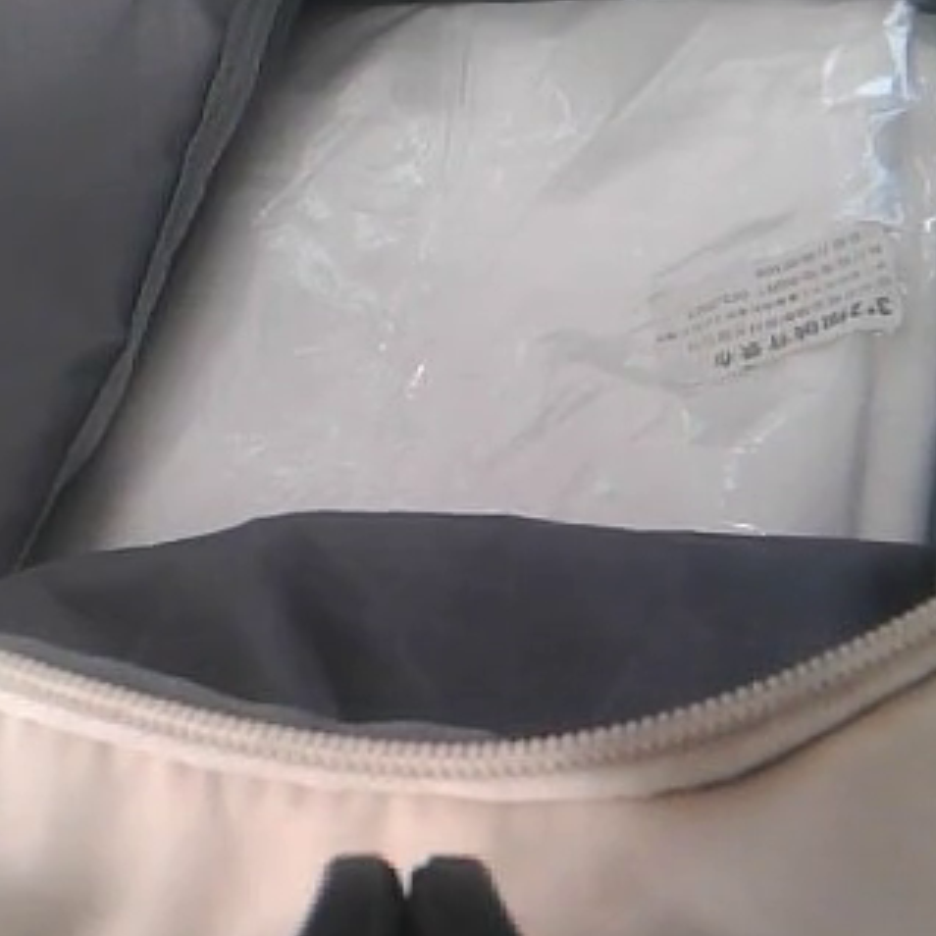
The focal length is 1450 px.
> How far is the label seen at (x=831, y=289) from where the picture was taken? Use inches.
11.8
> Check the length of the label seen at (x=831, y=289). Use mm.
49
